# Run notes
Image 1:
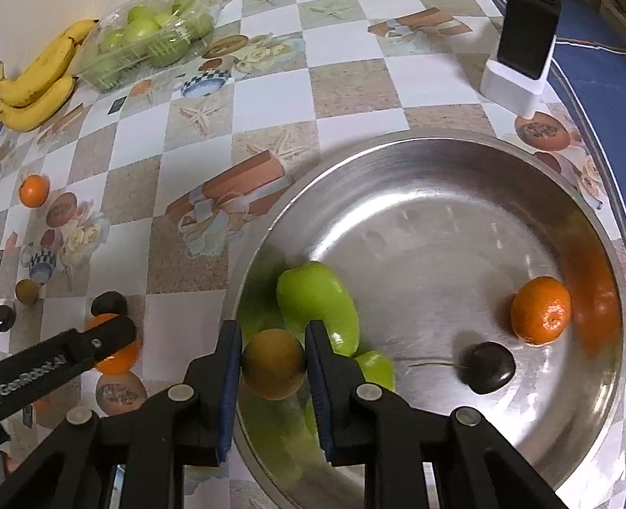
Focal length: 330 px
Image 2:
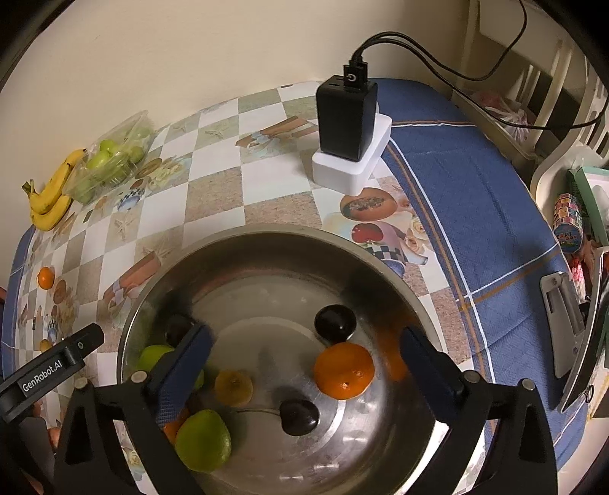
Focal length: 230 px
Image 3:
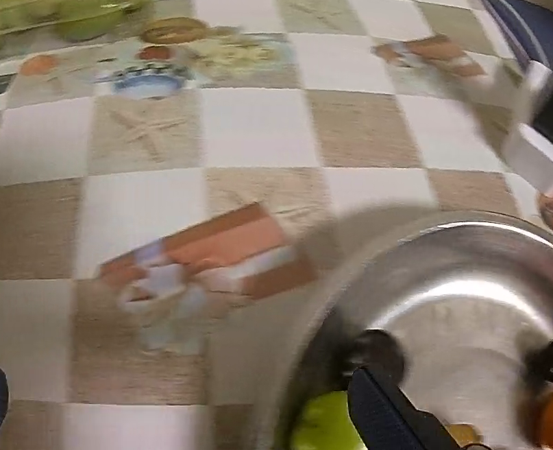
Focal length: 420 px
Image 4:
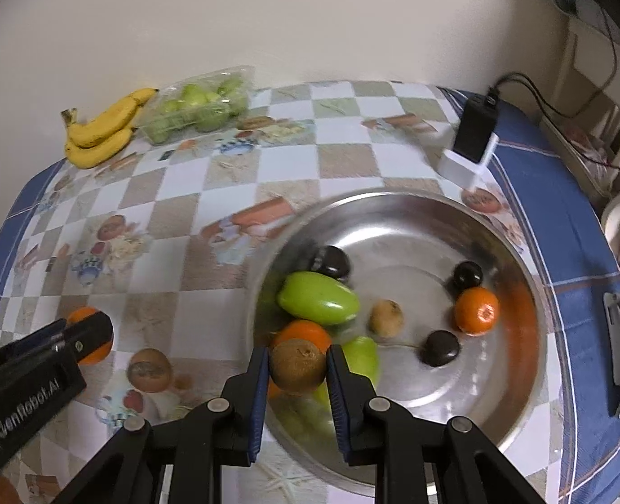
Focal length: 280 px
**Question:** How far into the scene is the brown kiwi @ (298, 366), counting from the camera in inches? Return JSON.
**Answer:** {"value_in": 4.2}

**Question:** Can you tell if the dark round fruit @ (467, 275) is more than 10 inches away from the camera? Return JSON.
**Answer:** {"value": false}

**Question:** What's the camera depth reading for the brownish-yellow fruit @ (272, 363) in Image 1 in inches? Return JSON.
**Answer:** {"value_in": 4.3}

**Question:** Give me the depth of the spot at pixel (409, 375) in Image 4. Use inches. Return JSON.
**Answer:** {"value_in": 7.1}

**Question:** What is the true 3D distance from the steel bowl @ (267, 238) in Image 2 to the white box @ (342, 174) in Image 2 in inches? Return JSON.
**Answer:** {"value_in": 3.4}

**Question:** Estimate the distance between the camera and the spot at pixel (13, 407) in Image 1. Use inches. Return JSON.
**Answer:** {"value_in": 2.7}

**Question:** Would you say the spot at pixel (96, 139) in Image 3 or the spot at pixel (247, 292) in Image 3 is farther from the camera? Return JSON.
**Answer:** {"value": "spot at pixel (96, 139) in Image 3"}

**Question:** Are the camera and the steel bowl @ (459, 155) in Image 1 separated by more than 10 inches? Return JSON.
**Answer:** {"value": false}

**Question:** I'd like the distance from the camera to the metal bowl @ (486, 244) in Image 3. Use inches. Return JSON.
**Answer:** {"value_in": 7.9}

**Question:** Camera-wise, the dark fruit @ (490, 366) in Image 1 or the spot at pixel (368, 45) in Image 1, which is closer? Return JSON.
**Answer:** {"value": "dark fruit @ (490, 366) in Image 1"}

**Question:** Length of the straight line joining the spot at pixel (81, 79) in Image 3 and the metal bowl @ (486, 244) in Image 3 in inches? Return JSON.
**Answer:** {"value_in": 10.5}

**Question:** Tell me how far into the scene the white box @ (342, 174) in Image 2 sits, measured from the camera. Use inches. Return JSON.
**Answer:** {"value_in": 7.5}

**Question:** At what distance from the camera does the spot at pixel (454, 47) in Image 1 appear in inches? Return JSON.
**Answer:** {"value_in": 9.4}

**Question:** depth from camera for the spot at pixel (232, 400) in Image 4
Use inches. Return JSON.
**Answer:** {"value_in": 3.1}

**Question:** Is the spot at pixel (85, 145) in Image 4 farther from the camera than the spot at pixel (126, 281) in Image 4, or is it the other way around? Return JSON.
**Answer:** {"value": "spot at pixel (85, 145) in Image 4"}

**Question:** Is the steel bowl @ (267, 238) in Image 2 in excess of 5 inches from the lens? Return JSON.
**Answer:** {"value": true}

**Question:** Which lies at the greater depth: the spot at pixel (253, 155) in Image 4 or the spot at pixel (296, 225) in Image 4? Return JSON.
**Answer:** {"value": "spot at pixel (253, 155) in Image 4"}

